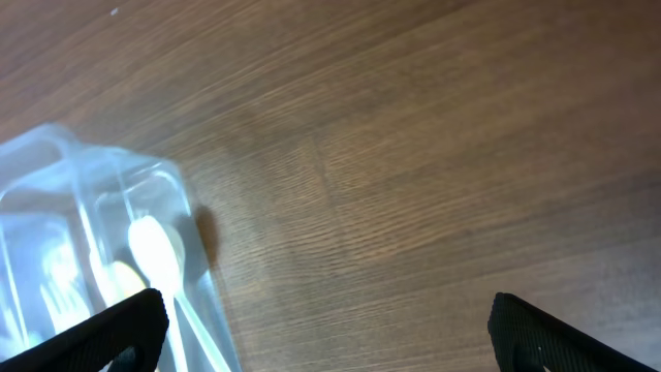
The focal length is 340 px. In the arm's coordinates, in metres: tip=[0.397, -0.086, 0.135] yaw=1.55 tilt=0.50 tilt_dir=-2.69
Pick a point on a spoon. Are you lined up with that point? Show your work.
Spoon: pixel (155, 239)
Where the gripper would land: (377, 236)
Offset right in the image ≈ -0.168 m
Offset up in the image ≈ -0.006 m
Image right, in the arm's axes = (cos(yaw), sin(yaw)) = (cos(1.55), sin(1.55)) = (0.021, 1.000)
Image up, in the arm's axes = (-sin(yaw), cos(yaw)) = (-1.000, 0.021)
Move = offset right * image right + offset up * image up = -0.168 * (0.021, 1.000) + (-0.006) * (-1.000, 0.021) = (0.002, -0.168) m
Goal = tip + move = (0.397, -0.086) + (0.002, -0.168) = (0.399, -0.254) m
Length of the move = sqrt(0.002^2 + (-0.168)^2) = 0.168 m
Lined up (within 0.02 m)? 0.168 >= 0.02, so no
